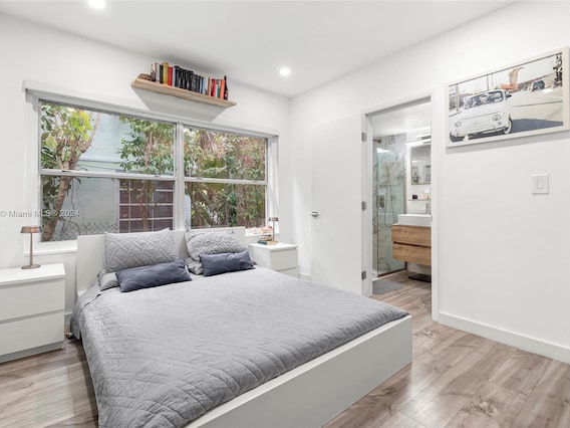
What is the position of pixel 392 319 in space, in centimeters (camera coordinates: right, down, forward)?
(69, 68, 198)

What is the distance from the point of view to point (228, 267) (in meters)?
2.80

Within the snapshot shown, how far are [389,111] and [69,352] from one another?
3.65 meters

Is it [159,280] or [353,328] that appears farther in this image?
[159,280]

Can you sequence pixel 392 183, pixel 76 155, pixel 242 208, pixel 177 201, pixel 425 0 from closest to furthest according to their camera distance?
pixel 425 0 < pixel 76 155 < pixel 177 201 < pixel 242 208 < pixel 392 183

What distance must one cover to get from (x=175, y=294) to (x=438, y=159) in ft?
8.39

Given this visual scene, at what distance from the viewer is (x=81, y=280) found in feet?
8.48

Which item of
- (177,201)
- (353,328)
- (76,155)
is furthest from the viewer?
(177,201)

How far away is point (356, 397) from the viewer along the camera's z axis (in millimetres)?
1665

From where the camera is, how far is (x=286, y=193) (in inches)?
173

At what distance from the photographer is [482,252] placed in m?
2.59

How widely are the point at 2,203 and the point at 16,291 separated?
2.73 ft

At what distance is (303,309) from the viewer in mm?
1903

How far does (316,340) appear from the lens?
1541mm

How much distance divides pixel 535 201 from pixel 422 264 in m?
2.11

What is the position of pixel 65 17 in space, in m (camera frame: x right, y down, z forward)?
(-1.84, -1.65, 2.45)

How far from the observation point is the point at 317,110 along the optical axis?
4.06 metres

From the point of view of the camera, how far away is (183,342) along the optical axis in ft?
4.72

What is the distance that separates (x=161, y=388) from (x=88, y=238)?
2.06 meters

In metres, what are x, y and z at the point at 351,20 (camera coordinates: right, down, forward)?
(0.56, -1.64, 2.59)

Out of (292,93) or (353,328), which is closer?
(353,328)

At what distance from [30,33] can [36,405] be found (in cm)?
285
